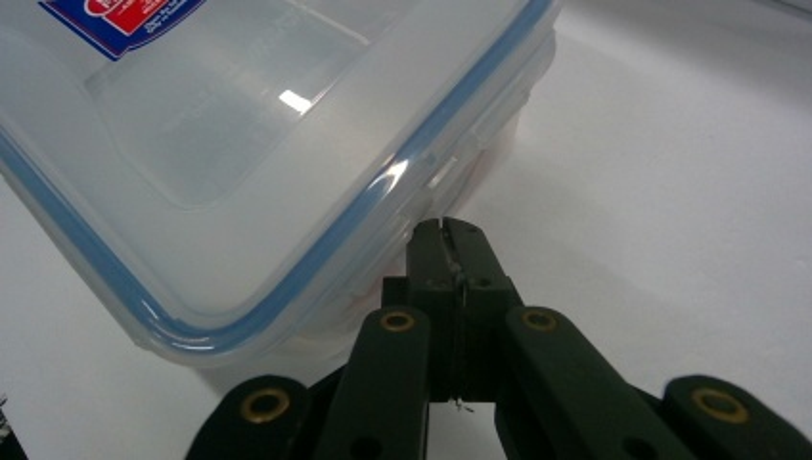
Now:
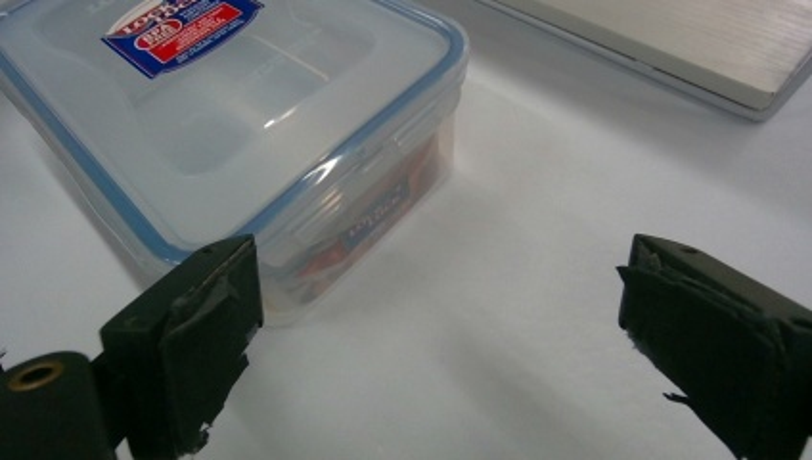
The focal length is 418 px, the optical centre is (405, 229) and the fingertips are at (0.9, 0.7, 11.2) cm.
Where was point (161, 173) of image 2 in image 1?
[151, 201]
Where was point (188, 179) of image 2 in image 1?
[189, 209]
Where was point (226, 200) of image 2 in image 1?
[247, 239]
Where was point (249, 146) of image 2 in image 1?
[269, 154]
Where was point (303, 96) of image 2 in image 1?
[335, 72]
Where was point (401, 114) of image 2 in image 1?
[476, 91]
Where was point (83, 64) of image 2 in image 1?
[19, 41]
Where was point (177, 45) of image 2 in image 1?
[143, 5]
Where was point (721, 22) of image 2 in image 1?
out of view
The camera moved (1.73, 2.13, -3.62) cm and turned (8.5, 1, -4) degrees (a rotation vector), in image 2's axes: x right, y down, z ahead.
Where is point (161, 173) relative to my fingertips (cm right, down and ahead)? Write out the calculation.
In image 1: (151, 201)
Lens distortion: small
With the camera's turn undone = (151, 201) rotated by (-8.5, -1, 4) degrees = (142, 245)
Disparity in y = 245 - 173 = 72 px
Pixels from centre = 245 - 229 = 16 px
Depth = (focal length * move down - pixels from centre * move ahead) / disparity = (418 * 2.13 - 16 * (-3.62)) / 72 = (890.34 - (-57.92)) / 72 = 948.26 / 72 = 13.2 cm
Right of the camera = (x - centre x) * depth / focal length = (161 - 405) * 13.2 / 418 = -7.7 cm
Down from the camera = (y - centre y) * depth / focal length = (173 - 229) * 13.2 / 418 = -1.8 cm
Offset = (right, down, depth) - fingertips = (-7.7, -1.8, 13.2) - (0.9, 0.7, 11.2) = (-8.6, -2.5, 2.0) cm
Between the fingers? no
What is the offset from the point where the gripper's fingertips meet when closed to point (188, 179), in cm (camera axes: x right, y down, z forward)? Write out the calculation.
In image 1: (189, 209)
Lens distortion: small
With the camera's turn undone = (189, 209) rotated by (-8.5, -1, 4) degrees = (179, 256)
Disparity in y = 256 - 179 = 77 px
Pixels from centre = 256 - 229 = 27 px
Depth = (focal length * move down - pixels from centre * move ahead) / disparity = (418 * 2.13 - 27 * (-3.62)) / 77 = (890.34 - (-97.74)) / 77 = 988.08 / 77 = 12.8 cm
Right of the camera = (x - centre x) * depth / focal length = (188 - 405) * 12.8 / 418 = -6.6 cm
Down from the camera = (y - centre y) * depth / focal length = (179 - 229) * 12.8 / 418 = -1.5 cm
Offset = (right, down, depth) - fingertips = (-6.6, -1.5, 12.8) - (0.9, 0.7, 11.2) = (-7.5, -2.2, 1.6) cm
Between the fingers? no
